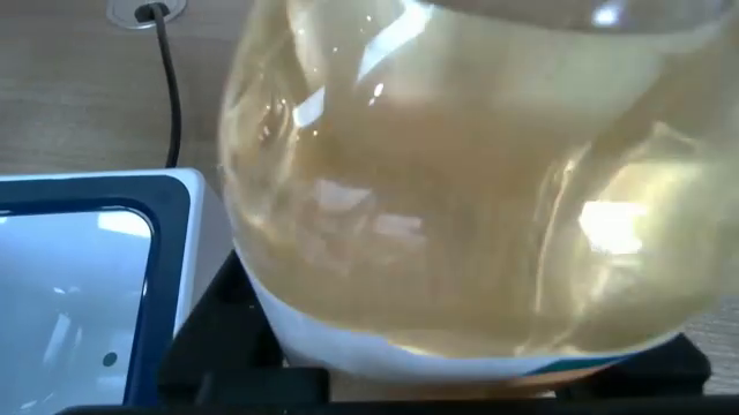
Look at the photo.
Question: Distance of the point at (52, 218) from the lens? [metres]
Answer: 0.121 m

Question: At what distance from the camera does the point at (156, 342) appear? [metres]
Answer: 0.100 m

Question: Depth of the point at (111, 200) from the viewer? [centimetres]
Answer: 12.0 cm

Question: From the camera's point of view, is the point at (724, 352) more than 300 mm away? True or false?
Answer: False

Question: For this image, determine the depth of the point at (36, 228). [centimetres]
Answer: 12.0 cm

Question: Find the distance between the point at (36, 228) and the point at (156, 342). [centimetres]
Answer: 6.1 cm

